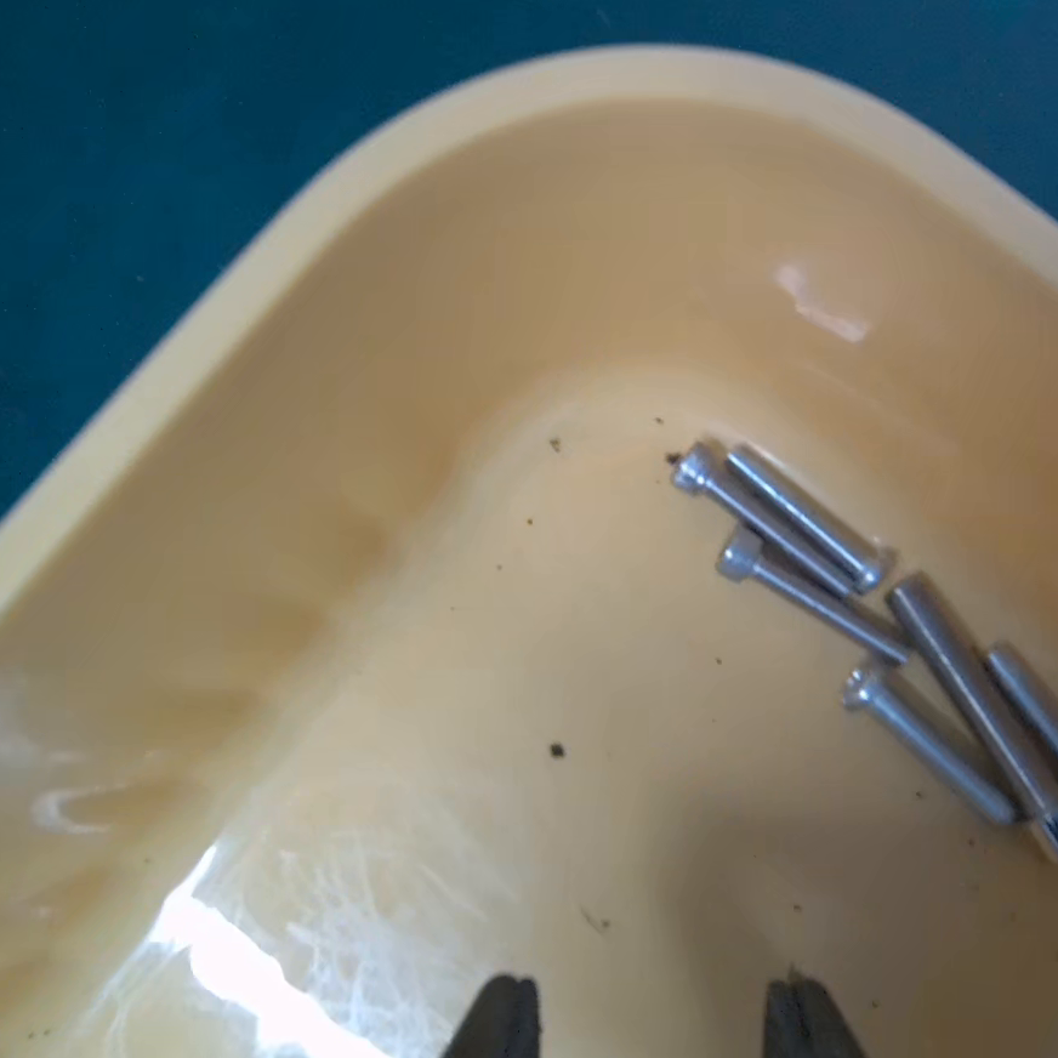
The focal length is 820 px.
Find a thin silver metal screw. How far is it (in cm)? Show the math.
Position in the image: (744, 559)
Endpoints: (725, 544), (897, 665)
Apparent span = √((897 - 725)² + (665 - 544)²) = 210 px
Actual span ≈ 3.6 cm
Distance = focal length · actual span / apparent span = 820 · 3.6 / 210 = 14.1 cm
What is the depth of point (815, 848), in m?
0.142
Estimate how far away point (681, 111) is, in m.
0.093
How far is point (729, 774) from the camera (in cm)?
14.3
